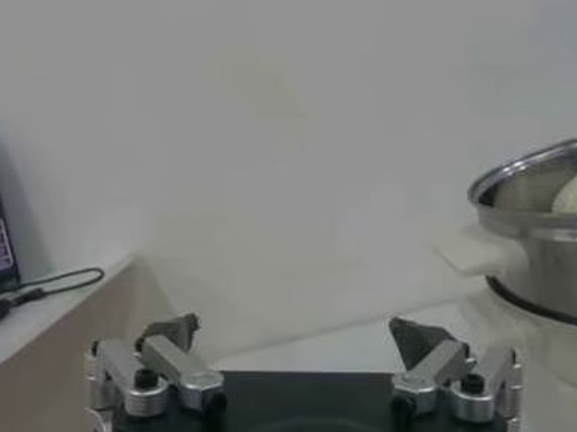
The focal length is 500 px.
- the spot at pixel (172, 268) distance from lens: 792 mm
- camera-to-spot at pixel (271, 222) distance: 761 mm
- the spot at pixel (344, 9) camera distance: 696 mm
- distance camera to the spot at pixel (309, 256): 762 mm
